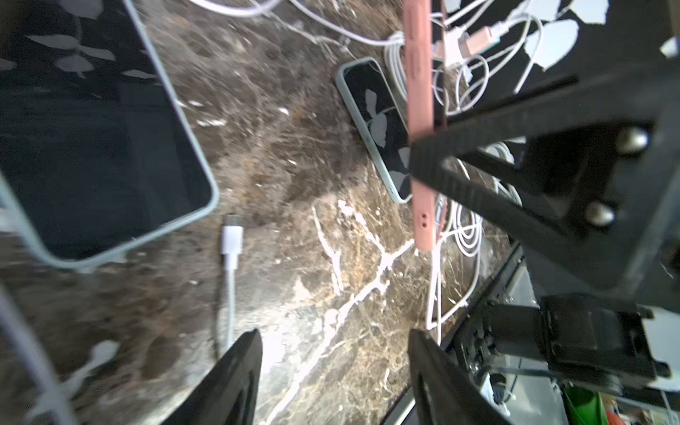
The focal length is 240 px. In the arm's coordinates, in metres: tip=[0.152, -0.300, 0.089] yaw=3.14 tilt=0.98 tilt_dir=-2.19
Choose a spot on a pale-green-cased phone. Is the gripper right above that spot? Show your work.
Pale-green-cased phone: pixel (91, 146)
Spot straight below the gripper: (255, 318)
Error right in the picture ~ -0.089 m
Error up in the picture ~ 0.078 m
Picture right, in the arm's axes = (cos(yaw), sin(yaw)) = (cos(3.14), sin(3.14)) = (-1.000, 0.002)
Picture up, in the arm's axes = (-sin(yaw), cos(yaw)) = (-0.002, -1.000)
Move = error right * picture right + error up * picture up = -0.089 * (-1.000, 0.002) + 0.078 * (-0.002, -1.000) = (0.089, -0.078) m
New position = tip + move = (0.152, -0.300) + (0.089, -0.078) = (0.241, -0.378) m
Length of the move = sqrt(0.089**2 + (-0.078)**2) = 0.118 m
Lined up (within 0.02 m)? 0.118 >= 0.02, so no
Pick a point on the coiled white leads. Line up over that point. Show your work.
Coiled white leads: pixel (468, 228)
Spot straight below the gripper: (255, 318)
Error right in the picture ~ 0.315 m
Error up in the picture ~ 0.089 m
Picture right, in the arm's axes = (cos(yaw), sin(yaw)) = (cos(3.14), sin(3.14)) = (-1.000, 0.002)
Picture up, in the arm's axes = (-sin(yaw), cos(yaw)) = (-0.002, -1.000)
Move = error right * picture right + error up * picture up = 0.315 * (-1.000, 0.002) + 0.089 * (-0.002, -1.000) = (-0.315, -0.088) m
New position = tip + move = (0.152, -0.300) + (-0.315, -0.088) = (-0.163, -0.388) m
Length of the move = sqrt((-0.315)**2 + (-0.088)**2) = 0.327 m
Already lined up (within 0.02 m)? 0.327 >= 0.02, so no
